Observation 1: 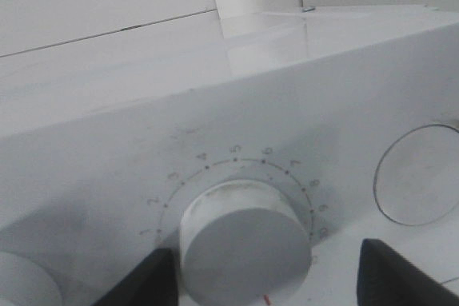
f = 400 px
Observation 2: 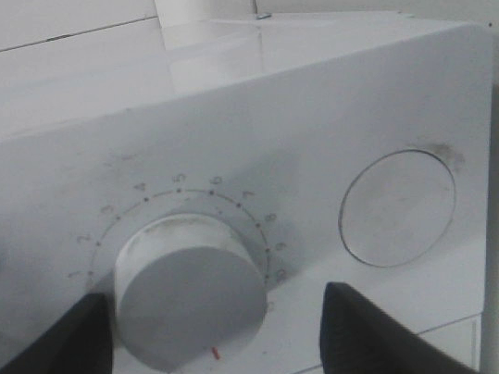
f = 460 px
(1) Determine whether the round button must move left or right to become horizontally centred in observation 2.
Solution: left
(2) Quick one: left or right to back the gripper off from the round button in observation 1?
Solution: left
